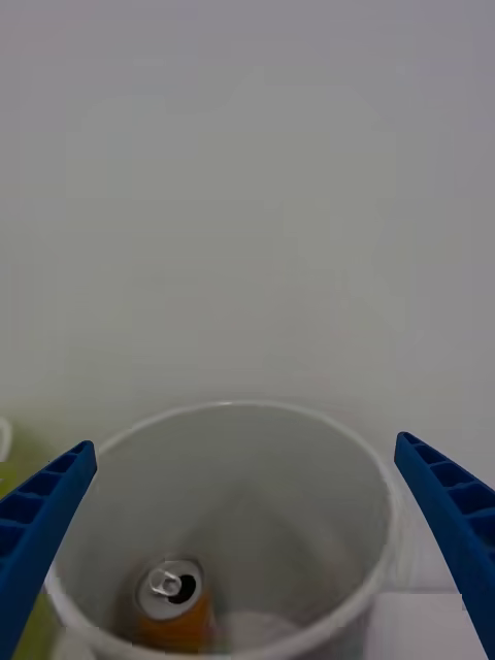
So how far is the point at (87,102) from the point at (196,338) (inches)? Number only.

7

Does the point at (221,56) lie farther from the camera than the point at (400,627)? Reply YES or NO.

NO

The point at (312,393) or the point at (87,102): which one is farther away from the camera?

point at (312,393)

camera to the point at (199,500) distance pls
(Unit: inches) Number only.

13

Please report the distance between the lens and the point at (196,338). (Unit: inches) Number only.

13

Give me the range from the camera to the point at (26,133). (Unit: inches) Number only.

12

For the log: distance between the point at (199,500) and the point at (400,627) (inches)? Number only.

9

